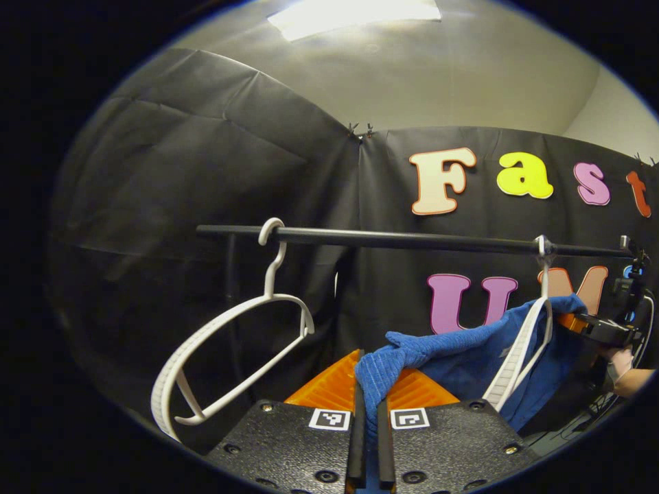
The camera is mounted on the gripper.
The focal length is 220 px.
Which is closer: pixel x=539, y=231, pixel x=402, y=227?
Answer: pixel x=539, y=231
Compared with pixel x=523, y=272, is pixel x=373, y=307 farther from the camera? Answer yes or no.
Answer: yes
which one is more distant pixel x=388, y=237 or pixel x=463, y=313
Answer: pixel x=463, y=313
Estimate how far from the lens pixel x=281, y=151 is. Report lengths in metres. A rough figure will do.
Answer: 0.62
